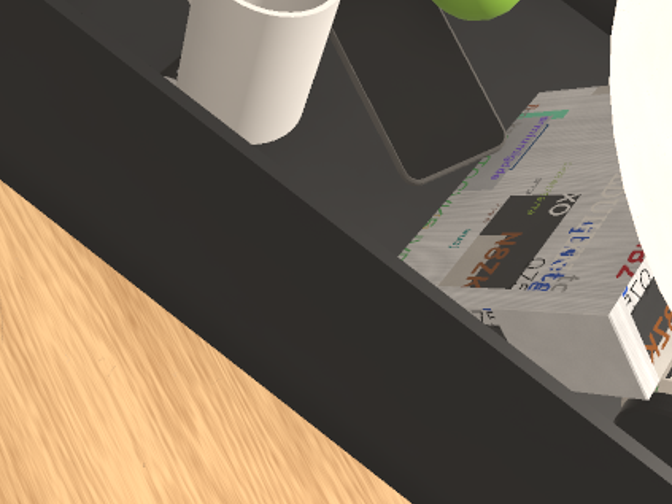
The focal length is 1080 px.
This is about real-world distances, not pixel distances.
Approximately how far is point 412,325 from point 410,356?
2.4 centimetres

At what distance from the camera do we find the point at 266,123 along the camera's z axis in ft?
1.906

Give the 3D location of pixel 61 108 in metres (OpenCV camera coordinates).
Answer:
(-0.128, -0.068, 0.524)

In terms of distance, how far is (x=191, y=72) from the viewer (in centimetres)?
56.9

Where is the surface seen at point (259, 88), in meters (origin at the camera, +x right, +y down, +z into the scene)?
(-0.039, -0.083, 0.554)

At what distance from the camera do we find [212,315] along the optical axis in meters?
0.573

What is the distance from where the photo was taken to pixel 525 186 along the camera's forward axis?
605 mm

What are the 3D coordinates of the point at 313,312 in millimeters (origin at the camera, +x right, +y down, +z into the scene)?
(-10, 28, 508)

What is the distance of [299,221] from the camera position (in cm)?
46.5

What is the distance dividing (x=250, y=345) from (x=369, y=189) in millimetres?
147

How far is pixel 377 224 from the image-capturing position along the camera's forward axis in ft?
2.160

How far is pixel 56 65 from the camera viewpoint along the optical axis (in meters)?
0.500

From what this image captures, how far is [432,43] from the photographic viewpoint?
2.165 feet

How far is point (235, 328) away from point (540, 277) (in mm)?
159

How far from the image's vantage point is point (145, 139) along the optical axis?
1.627ft
